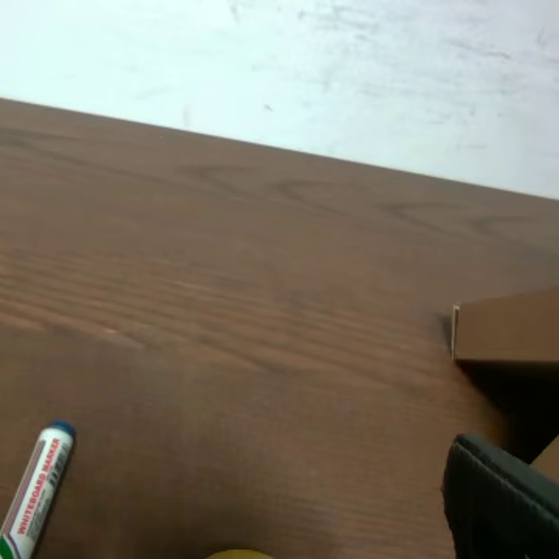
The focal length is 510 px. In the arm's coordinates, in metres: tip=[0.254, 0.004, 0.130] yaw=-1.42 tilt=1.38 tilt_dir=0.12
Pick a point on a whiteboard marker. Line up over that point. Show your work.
Whiteboard marker: pixel (36, 496)
Going straight down, the gripper lands: below the picture
Offset right in the picture ~ -0.054 m
Offset up in the picture ~ 0.060 m
Picture right, in the arm's axes = (cos(yaw), sin(yaw)) = (cos(-1.42), sin(-1.42)) = (0.150, -0.989)
Picture up, in the arm's axes = (-sin(yaw), cos(yaw)) = (0.989, 0.150)
Move = offset right * picture right + offset up * picture up = -0.054 * (0.150, -0.989) + 0.060 * (0.989, 0.150) = (0.051, 0.062) m
New position = tip + move = (0.254, 0.004) + (0.051, 0.062) = (0.305, 0.066) m
Distance to move = sqrt(0.051**2 + 0.062**2) = 0.080 m
Lined up to begin with (within 0.02 m)? 0.080 >= 0.02, so no
